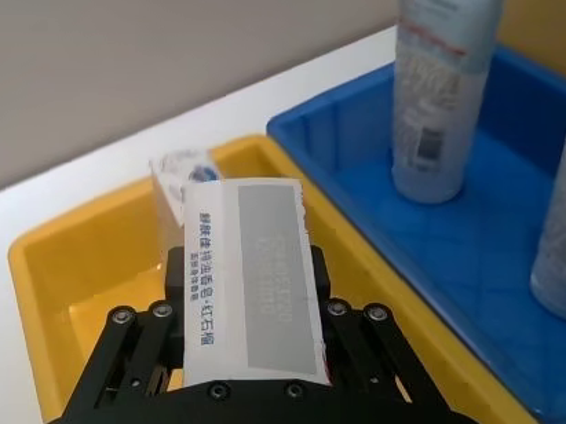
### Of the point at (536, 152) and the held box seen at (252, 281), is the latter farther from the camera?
No.

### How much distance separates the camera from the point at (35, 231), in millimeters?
313 mm.

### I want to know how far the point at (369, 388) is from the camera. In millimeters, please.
127 mm.

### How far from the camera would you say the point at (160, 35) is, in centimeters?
44.7 cm.

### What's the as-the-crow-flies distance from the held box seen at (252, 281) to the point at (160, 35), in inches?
14.1 in.

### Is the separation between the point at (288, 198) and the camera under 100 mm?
No.

